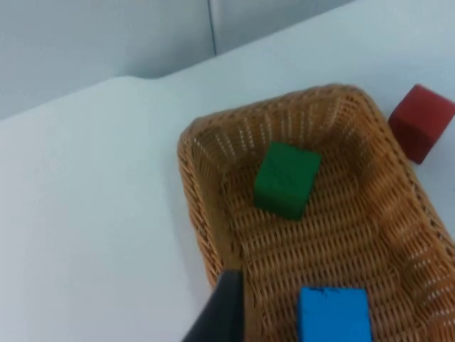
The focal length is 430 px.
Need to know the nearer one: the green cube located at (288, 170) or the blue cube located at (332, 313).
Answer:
The blue cube.
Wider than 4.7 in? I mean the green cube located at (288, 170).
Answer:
No.
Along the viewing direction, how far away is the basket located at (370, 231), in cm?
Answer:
It's 41.6 cm away.
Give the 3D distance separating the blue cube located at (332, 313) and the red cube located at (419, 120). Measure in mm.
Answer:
I'd say 212 mm.
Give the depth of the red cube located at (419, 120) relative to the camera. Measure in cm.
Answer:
Maybe 42.7 cm.
